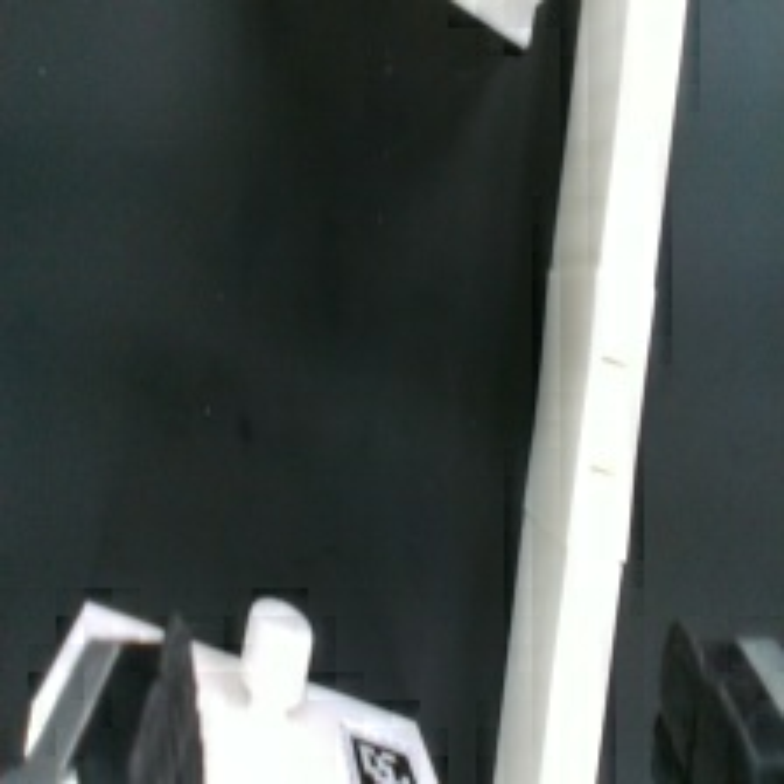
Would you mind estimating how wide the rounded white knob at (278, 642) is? The rounded white knob at (278, 642): about 1.9 centimetres.
